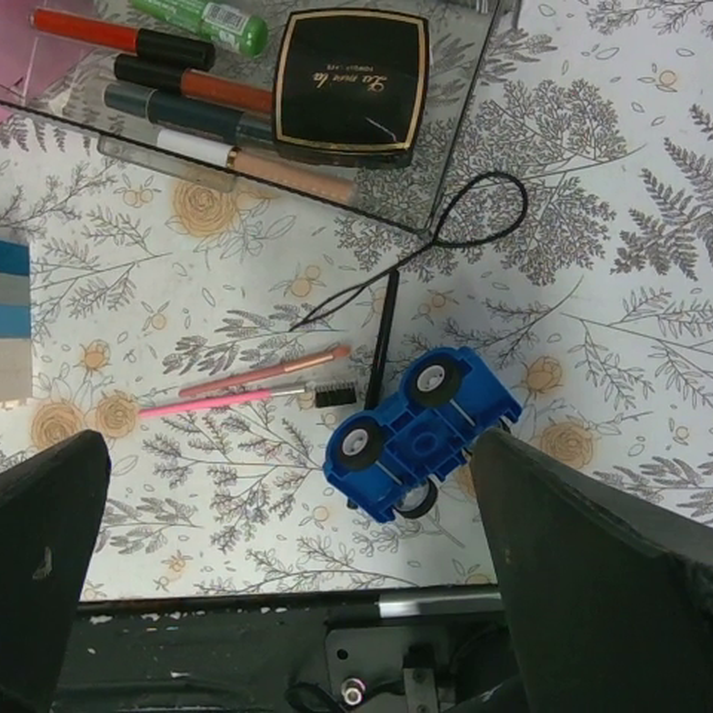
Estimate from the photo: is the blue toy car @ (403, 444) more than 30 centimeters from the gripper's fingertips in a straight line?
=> no
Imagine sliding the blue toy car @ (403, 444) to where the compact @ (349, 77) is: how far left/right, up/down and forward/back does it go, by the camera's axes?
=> left 3.1 centimeters / up 16.4 centimeters / back 4.7 centimeters
